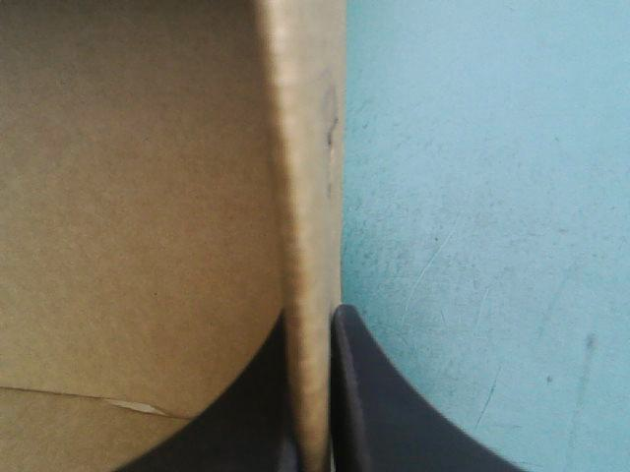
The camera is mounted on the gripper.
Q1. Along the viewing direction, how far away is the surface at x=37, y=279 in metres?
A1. It's about 0.191 meters away.

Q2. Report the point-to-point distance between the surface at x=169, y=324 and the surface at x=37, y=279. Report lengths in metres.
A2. I'd say 0.055 meters.

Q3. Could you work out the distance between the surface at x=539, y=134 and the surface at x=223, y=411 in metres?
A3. Roughly 0.355 meters in a straight line.

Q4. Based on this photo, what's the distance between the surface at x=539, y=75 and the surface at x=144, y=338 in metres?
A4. The distance is about 0.341 meters.

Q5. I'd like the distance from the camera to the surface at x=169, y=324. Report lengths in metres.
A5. Depth: 0.187 meters.

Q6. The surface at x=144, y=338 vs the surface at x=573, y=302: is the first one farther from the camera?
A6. No.

